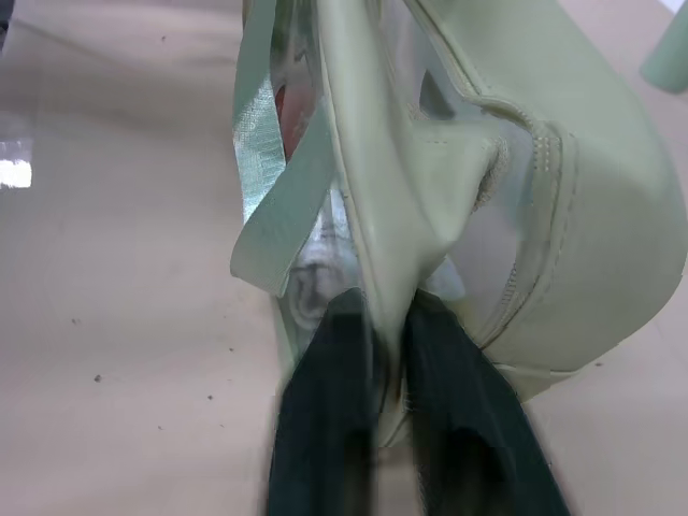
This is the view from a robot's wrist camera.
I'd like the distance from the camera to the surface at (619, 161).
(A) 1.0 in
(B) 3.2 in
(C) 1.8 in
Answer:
B
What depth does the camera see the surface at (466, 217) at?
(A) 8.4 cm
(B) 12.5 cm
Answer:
A
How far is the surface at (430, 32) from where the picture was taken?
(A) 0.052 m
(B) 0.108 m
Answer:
B
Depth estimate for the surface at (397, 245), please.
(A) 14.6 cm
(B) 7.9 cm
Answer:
B
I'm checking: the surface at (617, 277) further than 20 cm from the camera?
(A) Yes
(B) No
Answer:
B
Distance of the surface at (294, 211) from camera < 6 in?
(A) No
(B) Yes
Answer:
B
